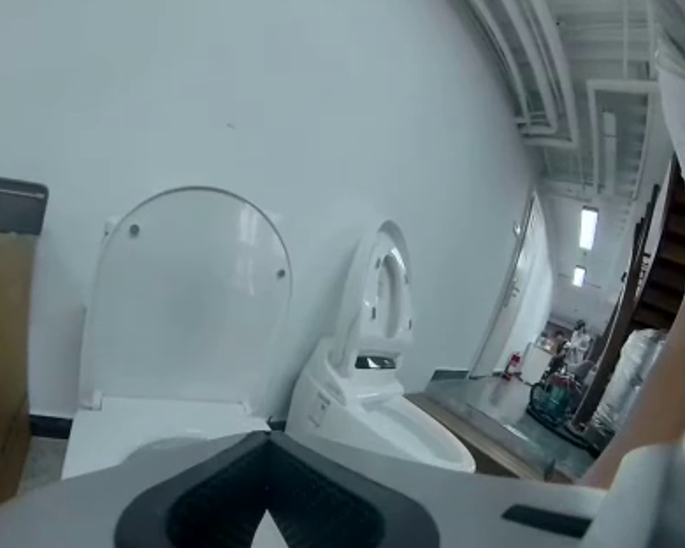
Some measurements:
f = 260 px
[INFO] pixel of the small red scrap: No small red scrap in this image.
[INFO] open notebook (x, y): No open notebook in view.
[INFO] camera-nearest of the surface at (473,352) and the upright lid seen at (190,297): The upright lid seen at (190,297).
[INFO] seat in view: True.
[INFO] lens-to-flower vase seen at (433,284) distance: No flower vase visible.
